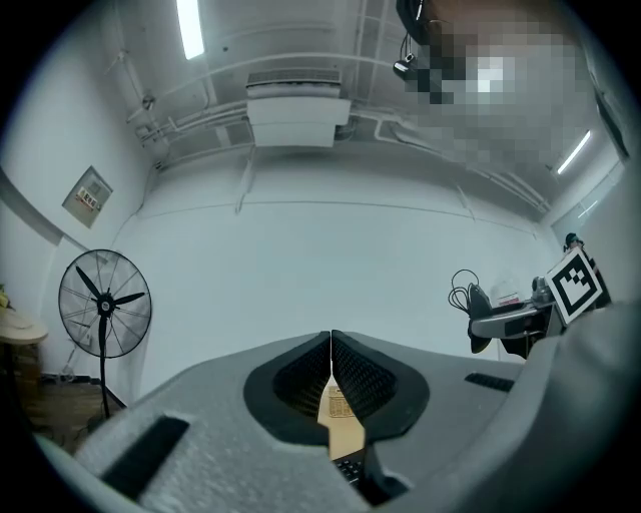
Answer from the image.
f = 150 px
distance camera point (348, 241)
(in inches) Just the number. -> 43.4
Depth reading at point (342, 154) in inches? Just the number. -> 64.9
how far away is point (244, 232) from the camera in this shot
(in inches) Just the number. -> 42.6
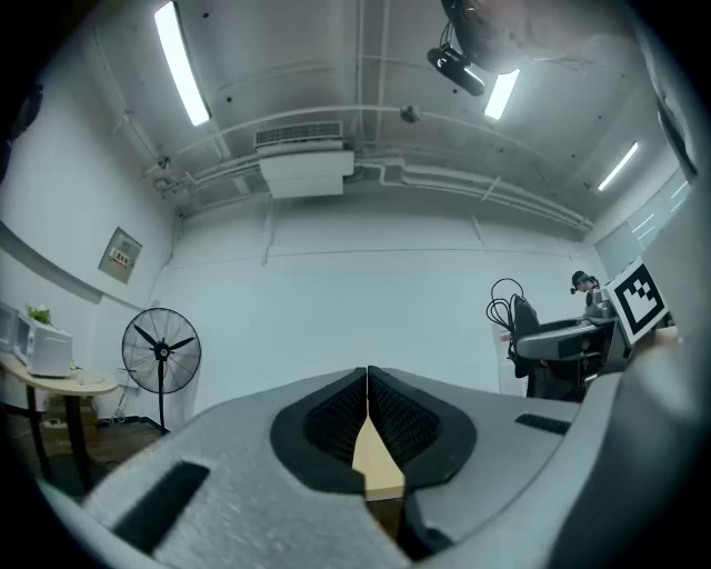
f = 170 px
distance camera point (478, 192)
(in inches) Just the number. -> 64.9
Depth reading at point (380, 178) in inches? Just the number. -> 61.5
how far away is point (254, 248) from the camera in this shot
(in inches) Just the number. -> 65.5
